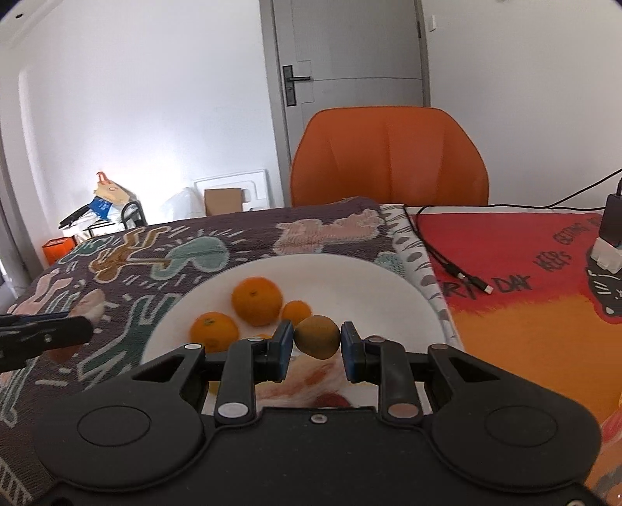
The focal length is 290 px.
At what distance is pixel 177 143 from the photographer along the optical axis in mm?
1534

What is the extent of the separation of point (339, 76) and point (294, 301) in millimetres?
1521

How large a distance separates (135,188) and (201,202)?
21.69 inches

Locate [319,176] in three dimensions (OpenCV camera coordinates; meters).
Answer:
(0.001, -0.185, 0.652)

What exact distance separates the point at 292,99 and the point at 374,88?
1.506 ft

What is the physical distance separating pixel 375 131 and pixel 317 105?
0.940m

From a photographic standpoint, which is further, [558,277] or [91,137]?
[91,137]

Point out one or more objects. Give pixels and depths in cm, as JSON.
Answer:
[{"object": "small yellowish fruit", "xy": [317, 337], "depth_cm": 12.7}]

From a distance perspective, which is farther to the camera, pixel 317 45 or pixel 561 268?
pixel 317 45

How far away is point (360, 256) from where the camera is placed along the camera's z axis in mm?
316

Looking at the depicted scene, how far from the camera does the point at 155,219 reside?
177.8 cm

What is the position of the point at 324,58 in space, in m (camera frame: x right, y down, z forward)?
(0.026, -1.071, 1.303)

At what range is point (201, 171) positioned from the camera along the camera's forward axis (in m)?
1.630

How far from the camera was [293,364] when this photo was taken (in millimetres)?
187

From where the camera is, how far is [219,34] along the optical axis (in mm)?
1209

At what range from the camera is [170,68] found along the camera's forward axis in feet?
4.222

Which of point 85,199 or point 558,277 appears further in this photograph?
point 85,199

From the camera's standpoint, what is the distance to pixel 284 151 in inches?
61.84
